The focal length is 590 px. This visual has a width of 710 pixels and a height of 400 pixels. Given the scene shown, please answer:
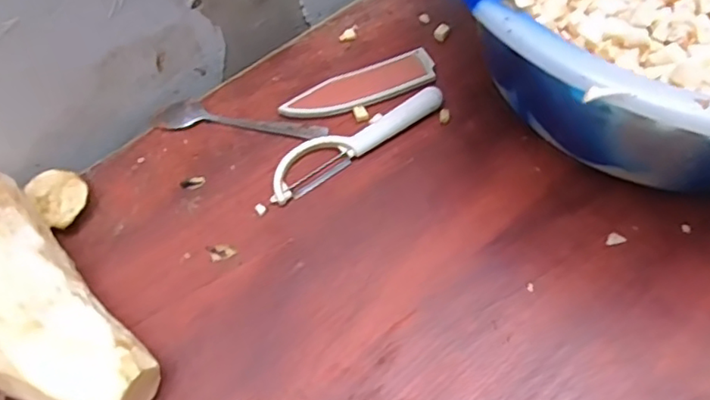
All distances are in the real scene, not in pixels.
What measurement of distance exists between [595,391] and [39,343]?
0.981 ft

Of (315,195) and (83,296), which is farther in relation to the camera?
(315,195)

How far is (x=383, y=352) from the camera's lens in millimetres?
348

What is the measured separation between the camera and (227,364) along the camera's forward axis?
0.350 meters

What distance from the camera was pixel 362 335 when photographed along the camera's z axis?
355 millimetres

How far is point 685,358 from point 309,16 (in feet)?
1.309

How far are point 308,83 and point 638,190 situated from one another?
24.8cm

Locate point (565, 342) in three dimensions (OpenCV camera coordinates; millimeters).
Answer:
(124, 83, 348)

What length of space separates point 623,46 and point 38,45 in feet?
1.200

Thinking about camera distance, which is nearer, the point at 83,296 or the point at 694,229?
the point at 83,296

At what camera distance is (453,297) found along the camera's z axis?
366 millimetres

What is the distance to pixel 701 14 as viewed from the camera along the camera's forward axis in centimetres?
35.4

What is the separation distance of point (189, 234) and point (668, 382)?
0.306 meters

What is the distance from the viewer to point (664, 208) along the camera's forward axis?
0.381 metres

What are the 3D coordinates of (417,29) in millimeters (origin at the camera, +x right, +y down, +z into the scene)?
(51, -140, 488)

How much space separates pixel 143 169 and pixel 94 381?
0.568 feet

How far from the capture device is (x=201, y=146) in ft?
1.428

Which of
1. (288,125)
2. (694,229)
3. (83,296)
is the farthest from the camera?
(288,125)

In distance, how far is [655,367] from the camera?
338mm

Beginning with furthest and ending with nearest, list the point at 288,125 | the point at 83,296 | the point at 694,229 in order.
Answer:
the point at 288,125
the point at 694,229
the point at 83,296

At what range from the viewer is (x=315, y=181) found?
1.348 feet

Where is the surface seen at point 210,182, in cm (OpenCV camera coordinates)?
(-10.3, -1.2, 42.0)
